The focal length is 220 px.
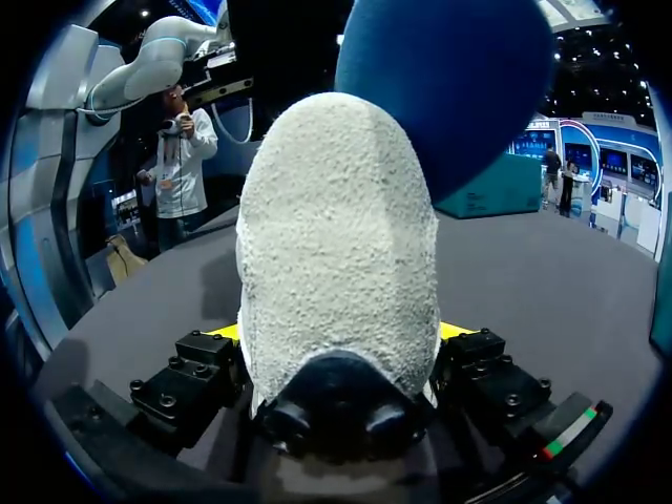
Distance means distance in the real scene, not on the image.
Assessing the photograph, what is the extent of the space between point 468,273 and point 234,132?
2.80 meters

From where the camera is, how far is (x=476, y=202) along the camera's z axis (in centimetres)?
38.3

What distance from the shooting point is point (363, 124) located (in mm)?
63

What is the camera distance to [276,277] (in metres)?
0.06

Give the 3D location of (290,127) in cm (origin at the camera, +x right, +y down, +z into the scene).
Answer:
(-1.6, -3.6, 6.3)

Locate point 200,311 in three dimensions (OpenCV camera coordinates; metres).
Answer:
(-0.137, 0.068, 0.177)

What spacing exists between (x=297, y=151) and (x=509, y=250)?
307mm

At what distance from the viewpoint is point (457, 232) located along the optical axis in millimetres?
328

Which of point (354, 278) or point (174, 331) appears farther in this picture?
point (174, 331)

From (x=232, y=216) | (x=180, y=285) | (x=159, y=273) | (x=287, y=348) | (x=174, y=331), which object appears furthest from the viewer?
(x=232, y=216)

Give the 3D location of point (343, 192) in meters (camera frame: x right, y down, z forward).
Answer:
(0.001, -0.014, 0.061)

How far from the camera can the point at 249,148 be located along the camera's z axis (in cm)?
230.6

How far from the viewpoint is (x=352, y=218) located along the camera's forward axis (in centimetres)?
6.0

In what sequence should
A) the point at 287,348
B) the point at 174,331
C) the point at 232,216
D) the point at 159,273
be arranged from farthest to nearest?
the point at 232,216 → the point at 159,273 → the point at 174,331 → the point at 287,348

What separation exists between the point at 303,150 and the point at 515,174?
1.703ft

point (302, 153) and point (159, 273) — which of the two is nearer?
point (302, 153)

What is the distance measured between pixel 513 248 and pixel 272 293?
32.5 centimetres

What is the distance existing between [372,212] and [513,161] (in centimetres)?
50.6

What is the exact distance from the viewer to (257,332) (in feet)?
0.20

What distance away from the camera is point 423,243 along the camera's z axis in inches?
2.53

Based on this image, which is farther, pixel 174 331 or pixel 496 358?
pixel 174 331

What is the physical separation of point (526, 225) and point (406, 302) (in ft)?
1.47

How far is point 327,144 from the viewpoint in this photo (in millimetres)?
62
